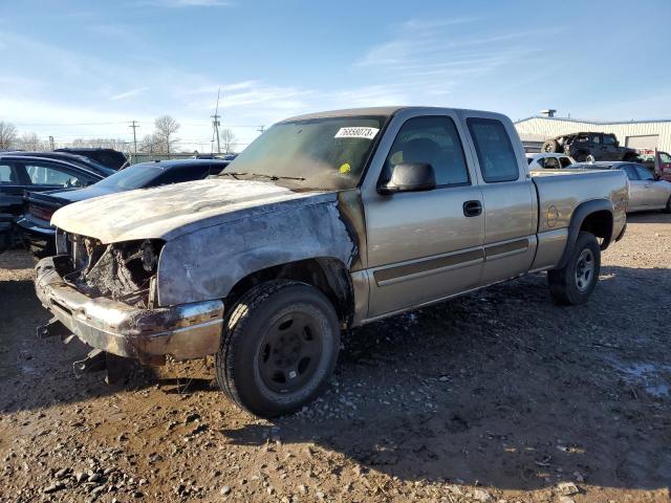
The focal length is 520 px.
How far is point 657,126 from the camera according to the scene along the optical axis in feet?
147

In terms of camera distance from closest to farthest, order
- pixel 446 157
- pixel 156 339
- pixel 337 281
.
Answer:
1. pixel 156 339
2. pixel 337 281
3. pixel 446 157

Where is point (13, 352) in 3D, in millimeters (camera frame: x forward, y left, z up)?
(4270, 2670, -838)

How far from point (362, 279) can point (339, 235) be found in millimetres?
365

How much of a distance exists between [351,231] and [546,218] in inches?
97.1

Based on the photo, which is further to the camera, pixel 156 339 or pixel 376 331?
pixel 376 331

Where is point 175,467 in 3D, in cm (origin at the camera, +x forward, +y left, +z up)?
(276, 85, -116)

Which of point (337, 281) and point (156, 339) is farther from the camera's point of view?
point (337, 281)

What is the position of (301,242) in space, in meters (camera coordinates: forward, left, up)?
(3.14, 0.21, 0.05)

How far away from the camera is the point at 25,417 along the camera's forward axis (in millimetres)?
3275

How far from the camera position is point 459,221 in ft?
13.2

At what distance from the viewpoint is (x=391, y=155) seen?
3766mm

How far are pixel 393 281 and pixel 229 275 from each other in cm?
129

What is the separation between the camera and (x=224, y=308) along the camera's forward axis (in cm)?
302

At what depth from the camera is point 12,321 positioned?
5.01 meters

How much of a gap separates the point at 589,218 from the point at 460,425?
3646mm

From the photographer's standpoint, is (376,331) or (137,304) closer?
(137,304)

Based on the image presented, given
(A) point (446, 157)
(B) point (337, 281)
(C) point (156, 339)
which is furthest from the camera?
(A) point (446, 157)

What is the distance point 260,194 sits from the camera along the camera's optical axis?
3.41 metres

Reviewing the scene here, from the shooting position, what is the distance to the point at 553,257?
518 centimetres

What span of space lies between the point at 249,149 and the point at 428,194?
179 cm

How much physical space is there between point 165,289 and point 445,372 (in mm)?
2249

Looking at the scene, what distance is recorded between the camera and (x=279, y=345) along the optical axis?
3.19m
